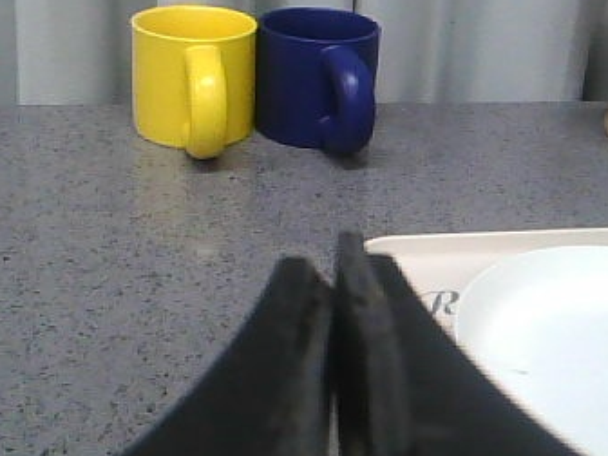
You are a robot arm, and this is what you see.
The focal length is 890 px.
Give me the range from the camera to the point at (494,357). Answer in centimeters.
42.1 centimeters.
Give me the range from the camera to the point at (165,123). Answer in centimeters.
61.4 centimeters.
Give me the range from the camera to the point at (348,455). Answer in centimeters.
10.9 centimeters.
Give me the range from the camera to the point at (323,346). Answer in centimeters.
10.7 centimeters.
Give me the range from the camera to the point at (572,239). Answer in centimeters.
51.3 centimeters.
